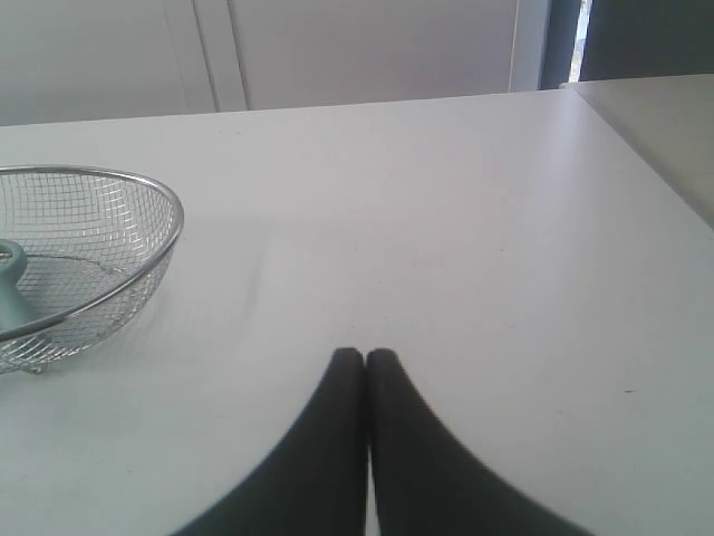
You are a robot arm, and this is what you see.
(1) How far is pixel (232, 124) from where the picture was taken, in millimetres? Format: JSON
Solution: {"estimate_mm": 684}
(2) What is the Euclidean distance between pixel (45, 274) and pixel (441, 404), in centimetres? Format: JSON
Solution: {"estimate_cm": 31.7}
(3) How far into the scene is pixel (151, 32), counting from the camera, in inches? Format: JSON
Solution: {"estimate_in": 34.4}
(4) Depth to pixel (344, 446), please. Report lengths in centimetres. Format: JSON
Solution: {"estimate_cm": 8.0}
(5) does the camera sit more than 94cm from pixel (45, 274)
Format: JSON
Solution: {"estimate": false}
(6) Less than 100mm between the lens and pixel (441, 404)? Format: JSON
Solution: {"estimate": false}
